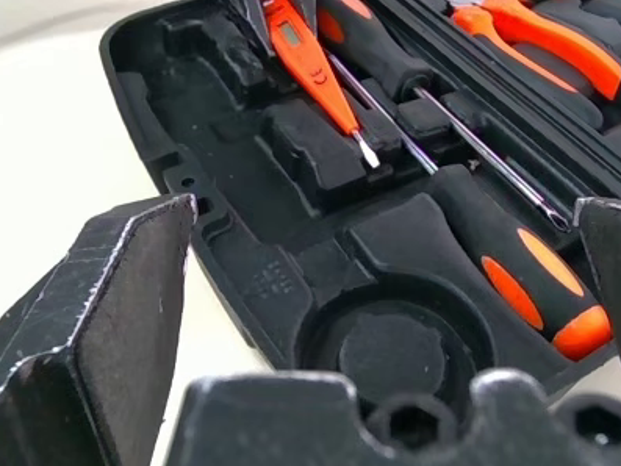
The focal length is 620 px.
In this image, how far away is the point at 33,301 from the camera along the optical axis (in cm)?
6.5

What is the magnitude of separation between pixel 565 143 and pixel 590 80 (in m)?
0.063

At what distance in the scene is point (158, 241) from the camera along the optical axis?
0.086 meters

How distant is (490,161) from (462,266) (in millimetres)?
57

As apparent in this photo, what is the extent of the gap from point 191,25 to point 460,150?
0.143 metres

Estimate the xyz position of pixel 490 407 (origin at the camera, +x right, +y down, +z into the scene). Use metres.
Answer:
(0.015, 0.014, 0.050)

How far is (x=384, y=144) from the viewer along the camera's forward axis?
23.9cm

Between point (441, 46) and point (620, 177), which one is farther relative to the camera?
point (441, 46)

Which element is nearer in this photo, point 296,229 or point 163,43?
point 296,229

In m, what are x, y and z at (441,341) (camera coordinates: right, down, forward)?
(0.040, 0.033, 0.187)

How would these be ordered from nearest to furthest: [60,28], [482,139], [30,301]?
[30,301] < [482,139] < [60,28]

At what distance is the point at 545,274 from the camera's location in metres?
0.195

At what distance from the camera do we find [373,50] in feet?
0.902

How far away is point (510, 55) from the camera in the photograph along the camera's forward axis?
26.5cm

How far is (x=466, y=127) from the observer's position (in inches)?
9.77

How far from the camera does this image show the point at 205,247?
0.201 meters

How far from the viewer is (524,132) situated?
0.784 feet

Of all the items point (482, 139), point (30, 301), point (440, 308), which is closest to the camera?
point (30, 301)

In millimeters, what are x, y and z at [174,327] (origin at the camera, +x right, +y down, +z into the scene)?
(-20, 14, 91)

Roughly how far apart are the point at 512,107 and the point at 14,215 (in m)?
0.203

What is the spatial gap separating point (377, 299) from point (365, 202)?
0.050 metres

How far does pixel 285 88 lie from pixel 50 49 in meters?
0.137

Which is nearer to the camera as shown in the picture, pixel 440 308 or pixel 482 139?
pixel 440 308
